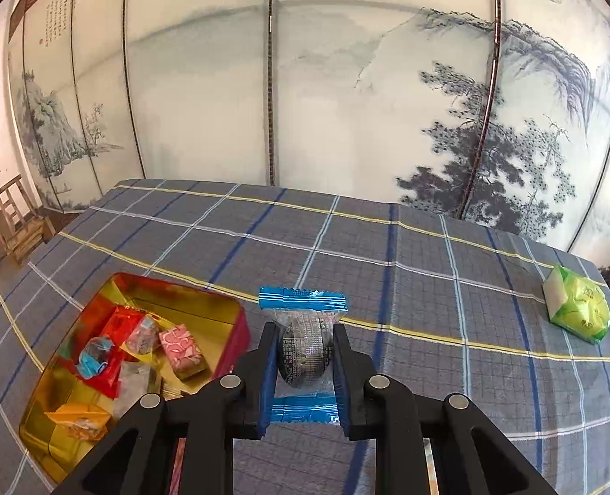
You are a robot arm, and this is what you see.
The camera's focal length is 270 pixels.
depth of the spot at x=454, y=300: 0.299 m.
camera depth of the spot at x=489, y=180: 0.517 m.
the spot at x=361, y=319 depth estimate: 0.280 m.
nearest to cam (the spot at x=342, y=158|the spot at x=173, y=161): The spot at x=342, y=158.
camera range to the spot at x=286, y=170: 0.672 m.
